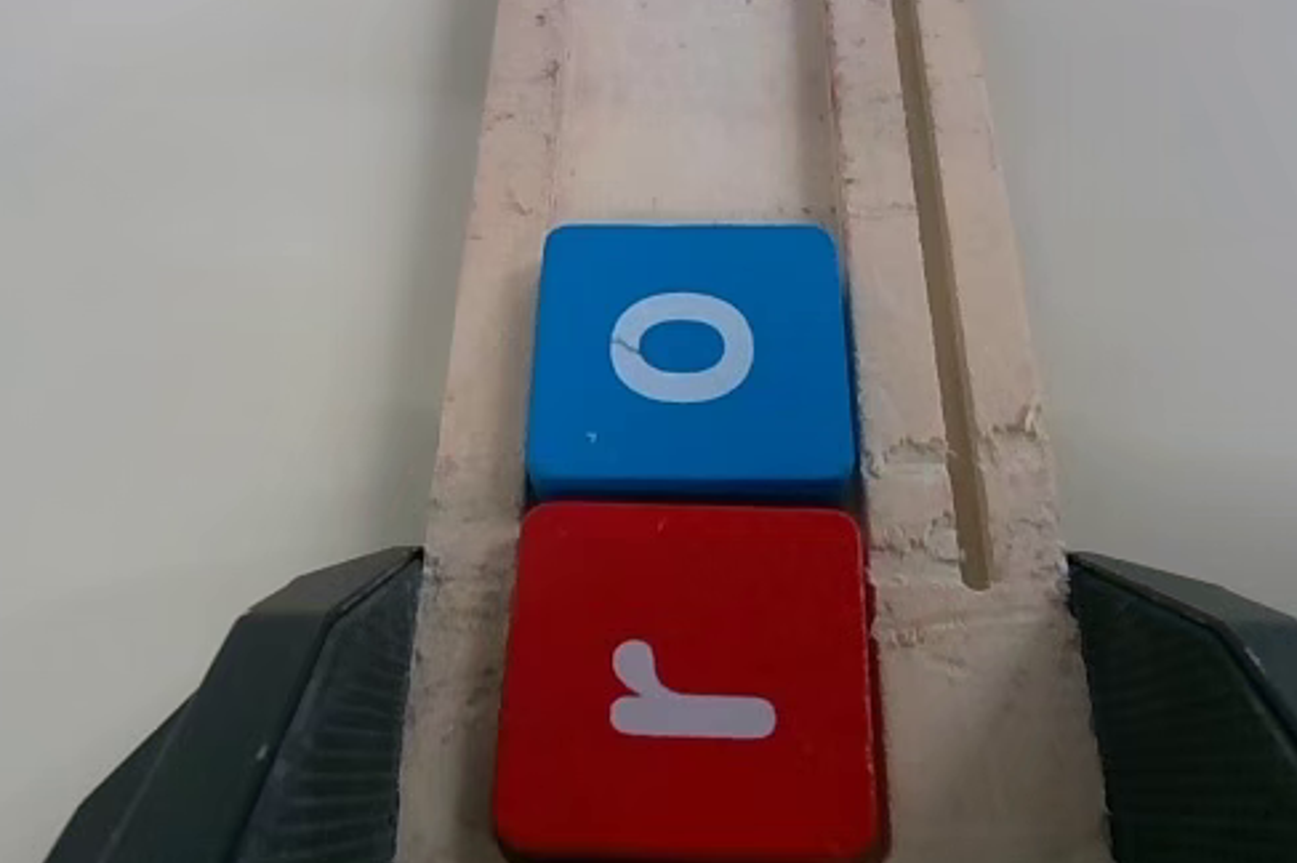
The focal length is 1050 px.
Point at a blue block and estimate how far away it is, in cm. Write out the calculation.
Position in the image: (688, 355)
Endpoints: (533, 363), (848, 363)
Span in pixels = 848 - 533 = 315 px
Physical span ≈ 3.1 cm
Depth = focal length × physical span / span in pixels = 1050 × 3.1 / 315 = 10.3 cm
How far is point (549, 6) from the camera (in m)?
0.14
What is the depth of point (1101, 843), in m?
0.09
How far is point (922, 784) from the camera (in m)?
0.09
